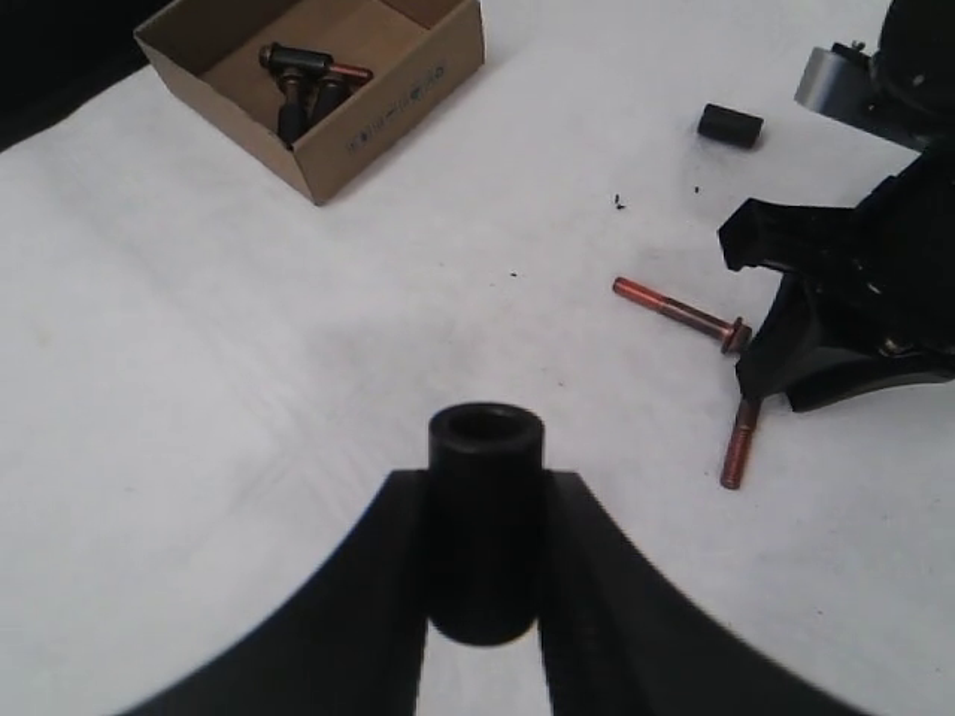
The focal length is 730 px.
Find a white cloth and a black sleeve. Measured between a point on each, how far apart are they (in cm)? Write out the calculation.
White cloth: pixel (226, 375), depth ≈ 39.4 cm
Black sleeve: pixel (485, 539), depth ≈ 10.5 cm
Difference in the image plane ≈ 13.6 cm
Depth difference = 39.4 - 10.5 = 28.9 cm
Straight-line distance = sqrt(difference in the image plane^2 + depth difference^2) = sqrt(13.6^2 + 28.9^2) = 31.9 cm
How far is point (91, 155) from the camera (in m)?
0.472
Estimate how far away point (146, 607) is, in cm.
34.2
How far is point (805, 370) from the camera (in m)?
0.285
